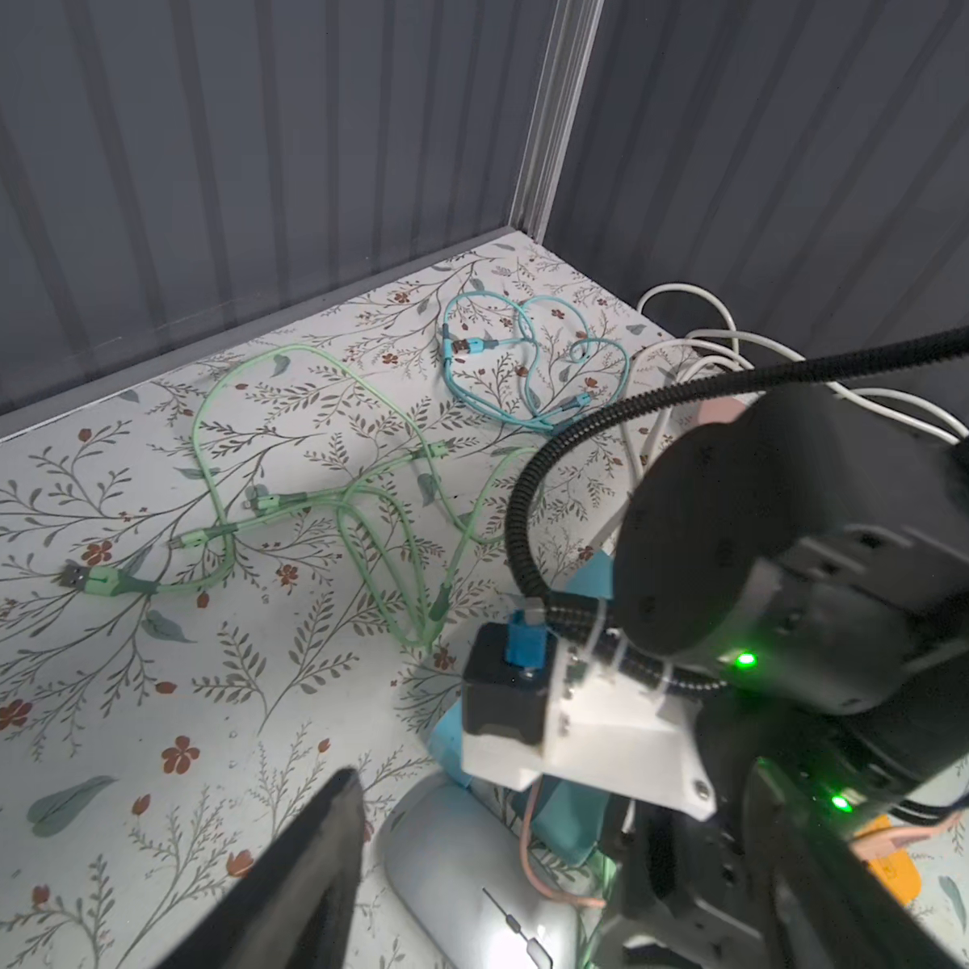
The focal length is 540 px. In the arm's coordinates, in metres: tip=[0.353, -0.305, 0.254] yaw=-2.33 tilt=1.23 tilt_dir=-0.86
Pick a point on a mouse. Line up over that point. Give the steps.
Mouse: pixel (472, 874)
Spot straight below the gripper: (430, 937)
Offset right in the picture ≈ 0.015 m
Offset up in the picture ≈ 0.022 m
Picture right, in the arm's axes = (cos(yaw), sin(yaw)) = (cos(-2.33), sin(-2.33)) = (-0.688, -0.725)
Picture up, in the arm's axes = (-sin(yaw), cos(yaw)) = (0.725, -0.688)
Move = offset right * picture right + offset up * picture up = 0.015 * (-0.688, -0.725) + 0.022 * (0.725, -0.688) = (0.006, -0.026) m
Goal = tip + move = (0.353, -0.305) + (0.006, -0.026) = (0.359, -0.331) m
Distance to move = sqrt(0.006^2 + (-0.026)^2) = 0.027 m
Lined up before the move (within 0.02 m)? 0.027 >= 0.02, so no
